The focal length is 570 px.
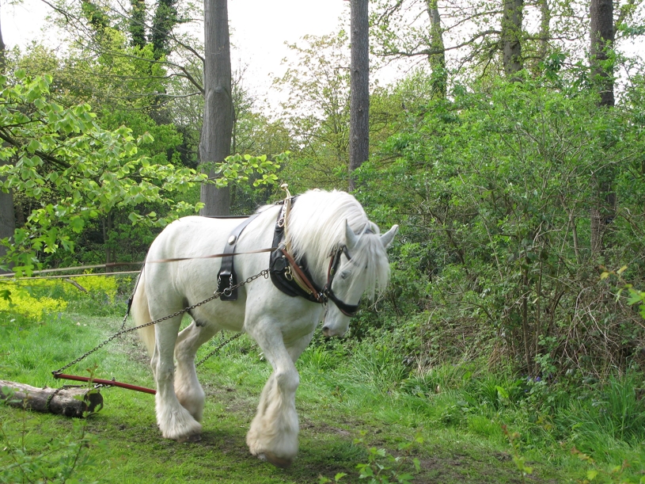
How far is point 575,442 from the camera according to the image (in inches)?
171

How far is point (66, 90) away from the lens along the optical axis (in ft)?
59.2

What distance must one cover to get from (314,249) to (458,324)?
2847mm

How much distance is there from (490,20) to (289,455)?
14.3 m

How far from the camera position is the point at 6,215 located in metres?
15.5

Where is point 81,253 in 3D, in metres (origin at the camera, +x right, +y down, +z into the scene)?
(-9.82, 0.45, 23.34)

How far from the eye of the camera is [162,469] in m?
3.93

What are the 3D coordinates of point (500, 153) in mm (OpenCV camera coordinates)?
(1782, -887, 5727)

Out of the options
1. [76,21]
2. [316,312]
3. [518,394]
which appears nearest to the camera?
[316,312]

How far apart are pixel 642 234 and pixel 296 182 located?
9198 millimetres

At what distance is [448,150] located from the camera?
6.91 meters

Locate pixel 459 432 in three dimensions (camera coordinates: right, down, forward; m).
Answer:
(1.18, 1.63, 4.91)

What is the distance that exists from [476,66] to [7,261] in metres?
15.2

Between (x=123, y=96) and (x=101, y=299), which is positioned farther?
(x=123, y=96)

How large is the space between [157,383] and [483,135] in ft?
13.3

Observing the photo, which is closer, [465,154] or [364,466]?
[364,466]

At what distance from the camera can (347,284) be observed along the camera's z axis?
12.3ft

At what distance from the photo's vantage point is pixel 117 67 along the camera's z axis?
772 inches

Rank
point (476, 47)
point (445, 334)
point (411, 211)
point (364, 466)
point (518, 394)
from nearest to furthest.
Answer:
point (364, 466) → point (518, 394) → point (445, 334) → point (411, 211) → point (476, 47)

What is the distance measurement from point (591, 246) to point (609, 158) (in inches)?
33.1

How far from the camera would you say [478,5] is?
15.4m

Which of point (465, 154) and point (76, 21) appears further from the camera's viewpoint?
point (76, 21)

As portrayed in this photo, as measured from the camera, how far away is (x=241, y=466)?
4059 millimetres
